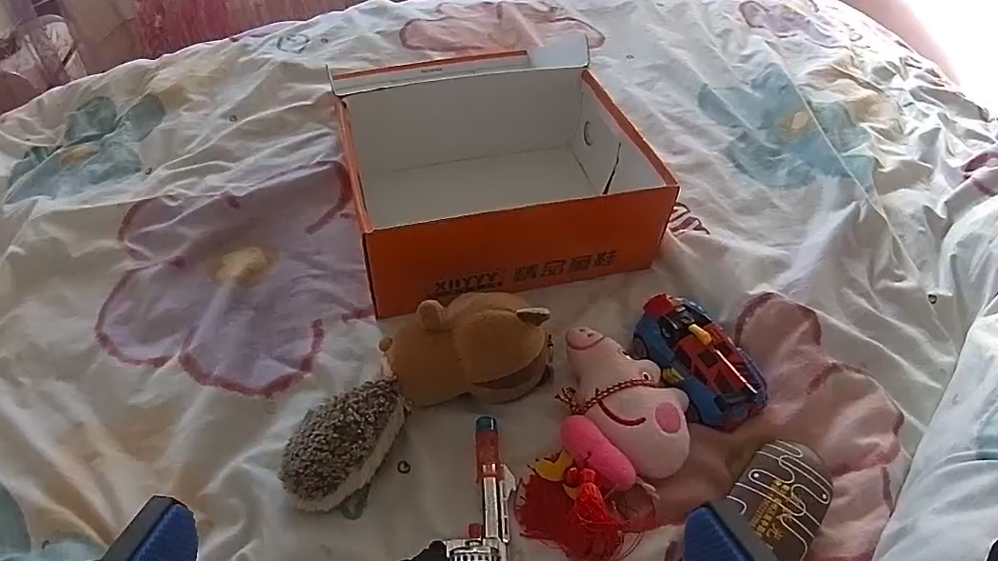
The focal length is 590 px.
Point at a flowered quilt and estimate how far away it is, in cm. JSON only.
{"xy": [60, 318], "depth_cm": 43.6}
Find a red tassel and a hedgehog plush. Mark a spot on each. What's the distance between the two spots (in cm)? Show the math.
Red tassel: at (574, 518), depth ≈ 30.0 cm
Hedgehog plush: at (341, 451), depth ≈ 31.3 cm
Difference across the image ≈ 13.2 cm
Depth difference = 31.3 - 30.0 = 1.3 cm
Straight-line distance = sqrt(difference across the image^2 + depth difference^2) = sqrt(13.2^2 + 1.3^2) = 13.3 cm
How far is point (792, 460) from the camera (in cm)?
29.7
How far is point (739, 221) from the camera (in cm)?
45.2
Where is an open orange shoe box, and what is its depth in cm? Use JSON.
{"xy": [517, 256], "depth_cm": 39.3}
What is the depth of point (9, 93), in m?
1.01
